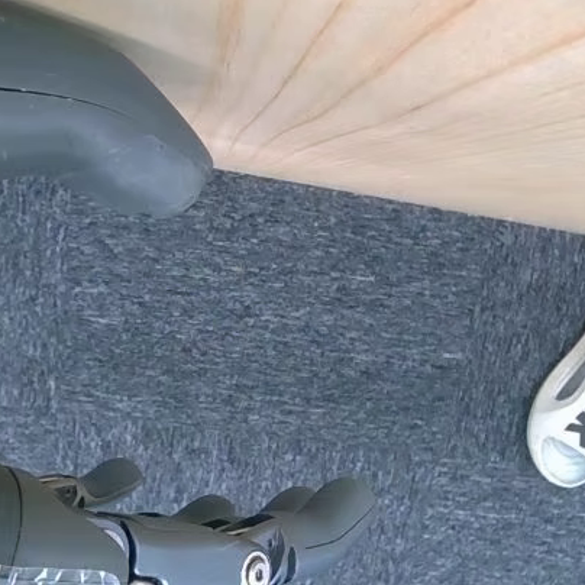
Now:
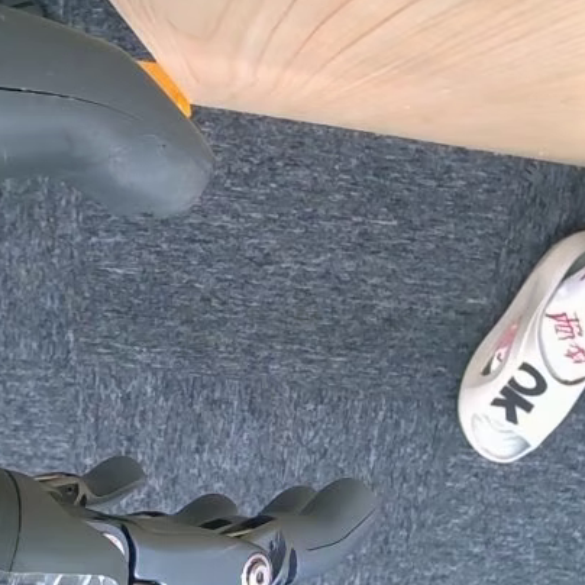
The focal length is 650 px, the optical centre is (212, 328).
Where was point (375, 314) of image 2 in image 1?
[353, 367]
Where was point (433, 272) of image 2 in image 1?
[410, 327]
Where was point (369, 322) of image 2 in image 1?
[347, 374]
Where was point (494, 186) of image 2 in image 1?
[467, 245]
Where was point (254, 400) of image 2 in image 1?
[233, 450]
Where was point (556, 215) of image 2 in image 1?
[528, 274]
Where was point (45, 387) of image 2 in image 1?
[25, 434]
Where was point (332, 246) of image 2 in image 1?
[311, 301]
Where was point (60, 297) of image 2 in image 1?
[42, 345]
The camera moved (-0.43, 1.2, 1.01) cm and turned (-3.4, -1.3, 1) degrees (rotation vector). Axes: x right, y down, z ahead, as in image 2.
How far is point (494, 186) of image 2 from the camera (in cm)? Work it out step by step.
Same point in image 1: (467, 245)
Lens distortion: small
Corrected for the turn = (467, 245) rotated by (3.4, 1.3, -1) degrees = (485, 200)
Parallax in y = 200 - 186 = 14 px
Pixels from centre = 200 - 328 = -128 px
Depth = (focal length * move down - pixels from centre * move ahead) / parallax = (650 * 1.2 - (-128) * 1.01) / 14 = (780 - (-129.28)) / 14 = 909.28 / 14 = 64.9 cm
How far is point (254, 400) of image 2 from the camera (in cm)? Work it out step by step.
Same point in image 1: (233, 450)
Lens distortion: small
Corrected for the turn = (233, 450) rotated by (3.4, 1.3, -1) degrees = (249, 410)
Parallax in y = 410 - 400 = 10 px
Pixels from centre = 410 - 328 = 82 px
Depth = (focal length * move down - pixels from centre * move ahead) / parallax = (650 * 1.2 - 82 * 1.01) / 10 = (780 - 82.82) / 10 = 697.18 / 10 = 69.7 cm
